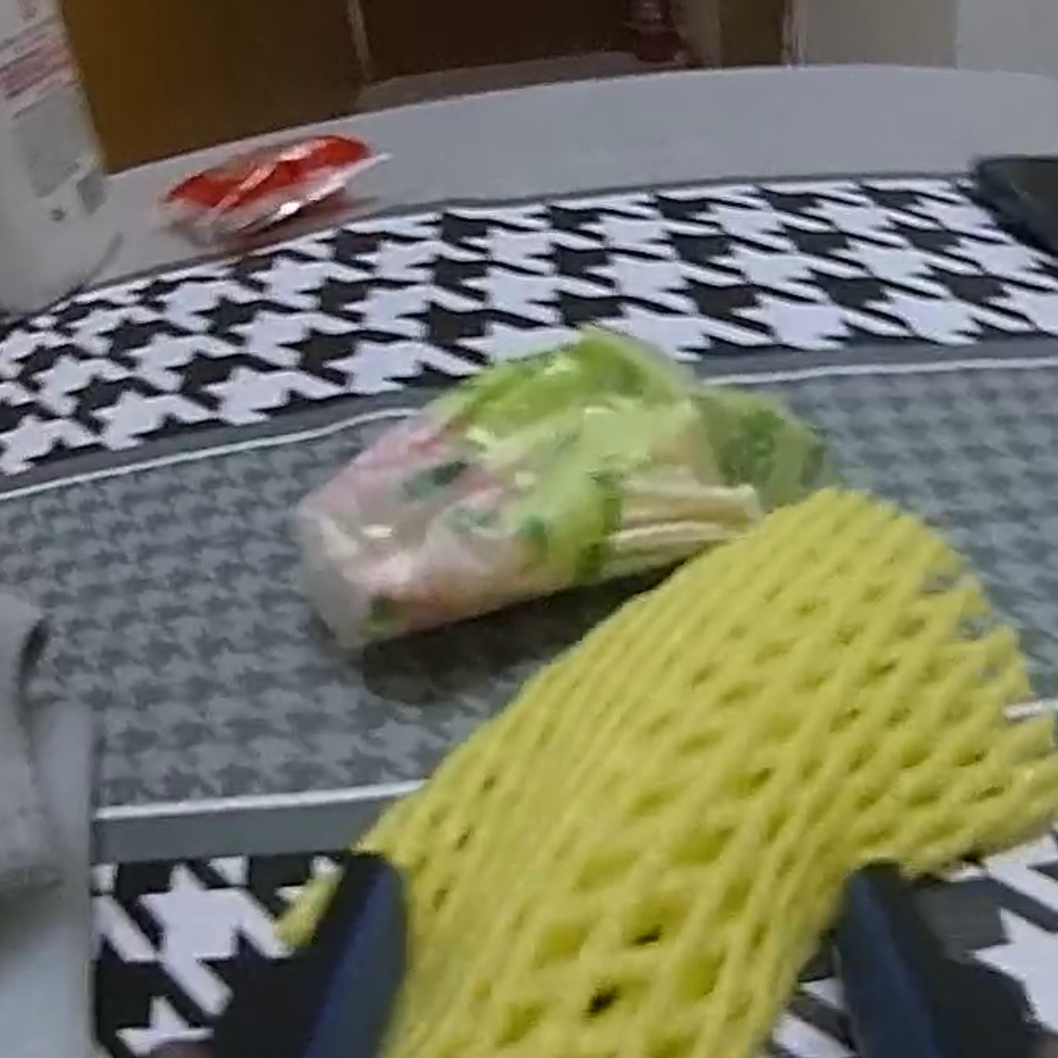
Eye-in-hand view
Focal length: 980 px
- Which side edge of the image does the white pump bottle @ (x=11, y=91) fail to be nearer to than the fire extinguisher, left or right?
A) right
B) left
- A) right
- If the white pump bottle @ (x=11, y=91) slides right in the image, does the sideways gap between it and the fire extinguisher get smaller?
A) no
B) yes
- B) yes
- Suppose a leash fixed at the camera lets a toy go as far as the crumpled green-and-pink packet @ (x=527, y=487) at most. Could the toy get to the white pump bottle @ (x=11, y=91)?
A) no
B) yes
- A) no
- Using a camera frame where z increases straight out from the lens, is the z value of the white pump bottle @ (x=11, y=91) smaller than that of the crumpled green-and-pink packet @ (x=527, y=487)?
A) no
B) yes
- A) no
